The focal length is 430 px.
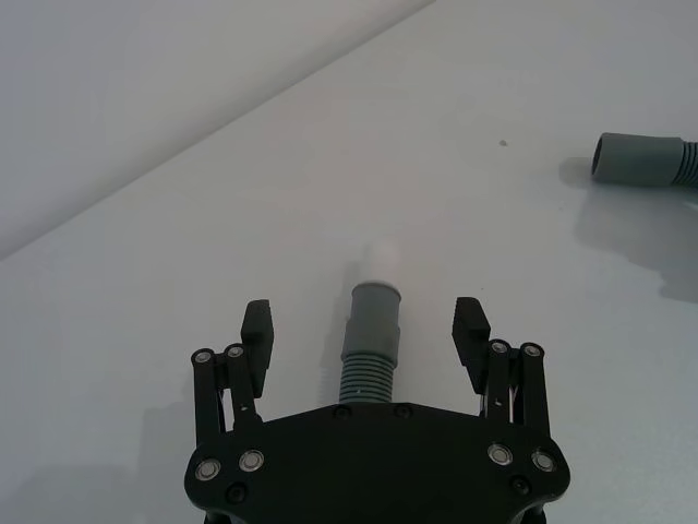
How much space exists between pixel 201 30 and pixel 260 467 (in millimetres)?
276

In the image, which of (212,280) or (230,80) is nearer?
(212,280)

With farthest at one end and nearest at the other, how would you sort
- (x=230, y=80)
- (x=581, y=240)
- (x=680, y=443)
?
(x=230, y=80) → (x=581, y=240) → (x=680, y=443)

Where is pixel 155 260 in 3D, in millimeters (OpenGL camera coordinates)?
(-98, 2, -218)

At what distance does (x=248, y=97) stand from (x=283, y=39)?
5.0 cm

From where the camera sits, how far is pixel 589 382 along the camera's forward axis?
17.8 centimetres

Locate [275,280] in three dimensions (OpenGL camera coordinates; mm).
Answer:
(-35, -8, -209)

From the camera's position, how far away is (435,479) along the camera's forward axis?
93 mm

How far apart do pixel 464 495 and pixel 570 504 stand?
0.308 feet

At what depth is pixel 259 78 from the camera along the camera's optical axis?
1.052 ft

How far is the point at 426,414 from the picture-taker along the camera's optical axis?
0.107m

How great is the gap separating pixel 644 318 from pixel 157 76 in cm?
30.5

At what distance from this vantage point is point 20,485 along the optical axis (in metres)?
0.162

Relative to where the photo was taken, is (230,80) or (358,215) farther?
(230,80)

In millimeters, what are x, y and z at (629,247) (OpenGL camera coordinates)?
(144, 8, -217)

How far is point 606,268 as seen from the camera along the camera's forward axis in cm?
21.0

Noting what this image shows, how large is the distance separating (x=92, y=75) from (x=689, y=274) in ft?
1.111

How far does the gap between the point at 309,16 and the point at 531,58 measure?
168 millimetres

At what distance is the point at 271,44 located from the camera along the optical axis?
0.313 meters

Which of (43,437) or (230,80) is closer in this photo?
(43,437)

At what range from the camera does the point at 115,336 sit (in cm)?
19.5

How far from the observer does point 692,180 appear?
0.233 m

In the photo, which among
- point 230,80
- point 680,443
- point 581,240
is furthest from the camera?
point 230,80
